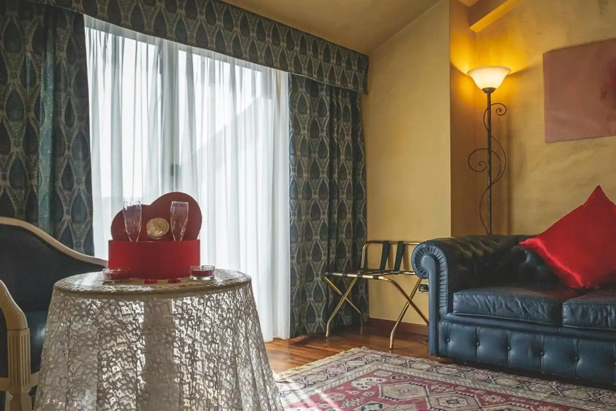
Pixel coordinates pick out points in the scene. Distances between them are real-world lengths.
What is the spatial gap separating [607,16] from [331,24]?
2.04m

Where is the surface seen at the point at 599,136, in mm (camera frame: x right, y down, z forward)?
(2136, -507, 3763)

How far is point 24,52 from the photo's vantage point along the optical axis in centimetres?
280

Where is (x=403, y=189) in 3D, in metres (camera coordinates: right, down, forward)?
(0.81, -0.14, 4.47)

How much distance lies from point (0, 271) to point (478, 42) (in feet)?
12.5

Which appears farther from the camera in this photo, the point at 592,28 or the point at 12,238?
the point at 592,28

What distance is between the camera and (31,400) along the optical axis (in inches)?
88.0

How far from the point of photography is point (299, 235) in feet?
14.0

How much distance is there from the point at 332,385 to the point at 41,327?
58.3 inches

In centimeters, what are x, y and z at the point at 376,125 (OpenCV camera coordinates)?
(61, -70, 471)

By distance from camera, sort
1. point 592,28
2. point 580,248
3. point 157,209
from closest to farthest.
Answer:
point 157,209, point 580,248, point 592,28

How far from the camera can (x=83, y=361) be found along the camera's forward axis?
1.81 metres

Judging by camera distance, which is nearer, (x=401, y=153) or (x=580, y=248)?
(x=580, y=248)

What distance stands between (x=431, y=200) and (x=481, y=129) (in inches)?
30.8

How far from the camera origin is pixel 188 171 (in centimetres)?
350

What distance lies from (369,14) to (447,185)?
4.79 feet

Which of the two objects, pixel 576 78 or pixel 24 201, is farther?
pixel 576 78

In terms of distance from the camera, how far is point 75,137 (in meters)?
2.95

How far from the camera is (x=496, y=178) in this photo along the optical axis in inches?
170

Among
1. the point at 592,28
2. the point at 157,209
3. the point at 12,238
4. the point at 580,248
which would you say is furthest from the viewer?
the point at 592,28

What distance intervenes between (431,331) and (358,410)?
1.03m

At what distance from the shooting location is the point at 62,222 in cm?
288

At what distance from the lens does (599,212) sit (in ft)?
10.7
